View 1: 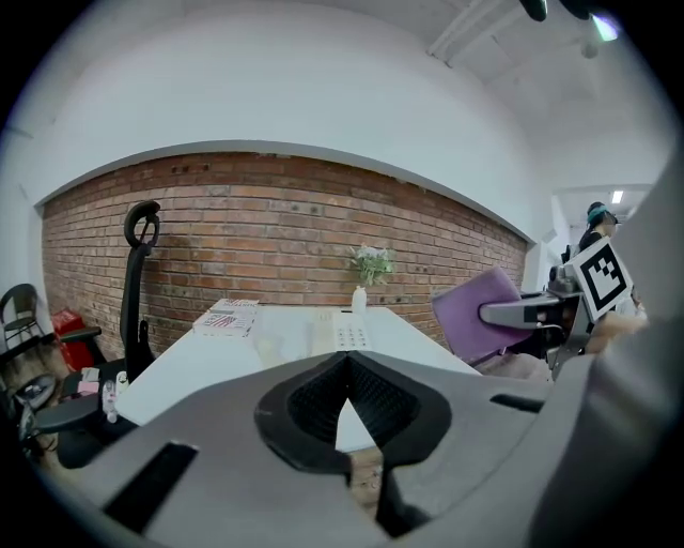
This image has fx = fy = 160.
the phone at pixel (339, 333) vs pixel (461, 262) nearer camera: phone at pixel (339, 333)
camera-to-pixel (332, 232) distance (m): 0.732
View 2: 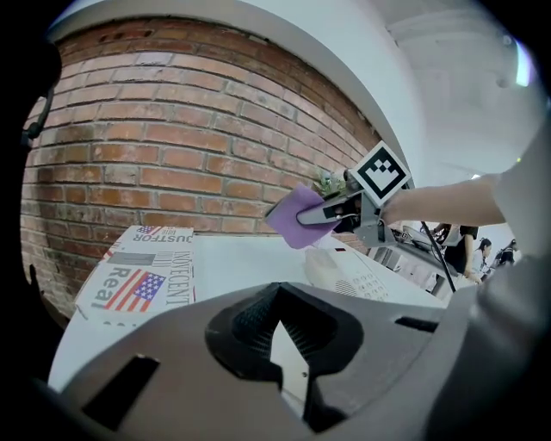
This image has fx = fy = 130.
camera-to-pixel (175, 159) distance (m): 0.272
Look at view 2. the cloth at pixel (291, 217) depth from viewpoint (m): 0.264
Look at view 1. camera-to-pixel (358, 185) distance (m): 0.733
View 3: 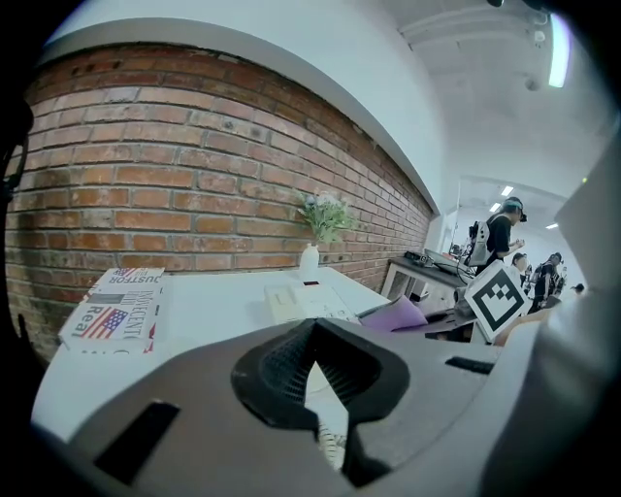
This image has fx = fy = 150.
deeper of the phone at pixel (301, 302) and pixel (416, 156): pixel (416, 156)
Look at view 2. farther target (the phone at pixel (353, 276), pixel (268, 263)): pixel (268, 263)
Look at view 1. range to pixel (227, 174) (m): 0.568
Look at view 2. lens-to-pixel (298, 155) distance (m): 0.439
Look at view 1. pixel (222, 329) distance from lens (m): 0.394
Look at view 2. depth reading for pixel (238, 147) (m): 0.341
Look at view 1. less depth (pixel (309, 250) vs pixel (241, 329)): pixel (241, 329)
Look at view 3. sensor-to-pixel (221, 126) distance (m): 0.306
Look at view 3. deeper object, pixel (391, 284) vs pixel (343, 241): pixel (391, 284)
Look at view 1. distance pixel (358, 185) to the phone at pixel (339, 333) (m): 0.673
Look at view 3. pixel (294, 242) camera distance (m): 0.560
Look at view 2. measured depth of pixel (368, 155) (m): 0.142
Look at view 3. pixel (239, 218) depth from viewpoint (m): 0.419
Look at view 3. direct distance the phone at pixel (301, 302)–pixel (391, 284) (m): 1.150
